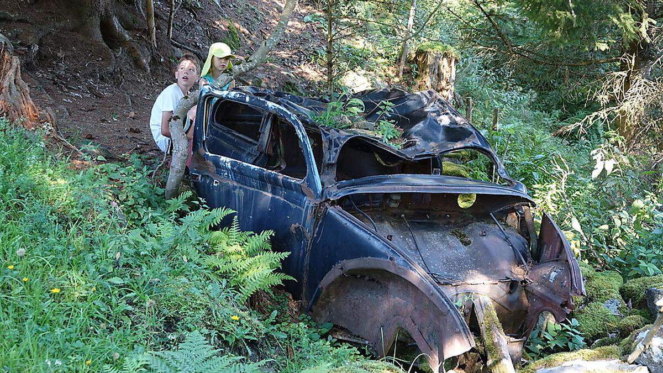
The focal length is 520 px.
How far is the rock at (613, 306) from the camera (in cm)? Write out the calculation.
Edge pixels: (602, 305), (622, 305)
Physical size ≈ 18.3 cm
Size in pixels = 622 - 602 = 20 px
Depth = focal length · physical size / size in pixels = 520 · 18.3 / 20 = 475.8 cm
